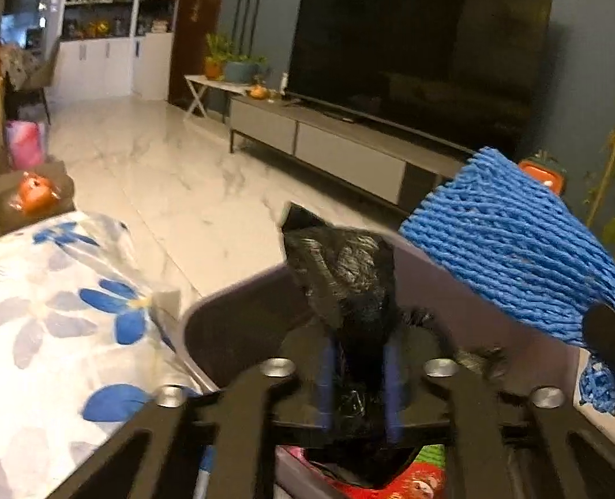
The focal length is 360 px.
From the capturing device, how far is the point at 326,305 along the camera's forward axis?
90mm

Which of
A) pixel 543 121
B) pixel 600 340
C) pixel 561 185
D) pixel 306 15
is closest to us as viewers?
pixel 600 340

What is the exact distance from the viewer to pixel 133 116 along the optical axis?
2985 millimetres

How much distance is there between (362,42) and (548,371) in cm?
176.1

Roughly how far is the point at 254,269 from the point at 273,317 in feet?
3.308

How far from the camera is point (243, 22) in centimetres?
245.0

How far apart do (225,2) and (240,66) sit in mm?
1051

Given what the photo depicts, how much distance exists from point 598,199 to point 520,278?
1.243 m

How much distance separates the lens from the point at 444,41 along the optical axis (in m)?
1.246

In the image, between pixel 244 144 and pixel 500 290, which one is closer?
pixel 500 290

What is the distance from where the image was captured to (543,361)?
0.235 m

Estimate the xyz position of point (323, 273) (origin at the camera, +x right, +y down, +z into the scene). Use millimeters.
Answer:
(4, 6, 92)

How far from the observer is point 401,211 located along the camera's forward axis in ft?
4.670

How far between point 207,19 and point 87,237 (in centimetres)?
347.0

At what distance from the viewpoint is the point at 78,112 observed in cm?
305.2

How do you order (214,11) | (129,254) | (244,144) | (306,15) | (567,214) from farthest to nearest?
(214,11) → (244,144) → (306,15) → (129,254) → (567,214)

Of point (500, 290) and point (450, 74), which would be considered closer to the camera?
point (500, 290)

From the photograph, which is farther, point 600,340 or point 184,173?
point 184,173

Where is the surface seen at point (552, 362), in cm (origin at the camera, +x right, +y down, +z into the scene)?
(19.3, 9.9, 22.5)

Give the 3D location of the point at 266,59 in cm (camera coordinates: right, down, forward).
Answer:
(-34.8, -140.8, 235.7)

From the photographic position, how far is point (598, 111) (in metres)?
0.979

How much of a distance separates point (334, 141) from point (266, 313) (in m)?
1.427

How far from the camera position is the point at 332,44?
1.689 m
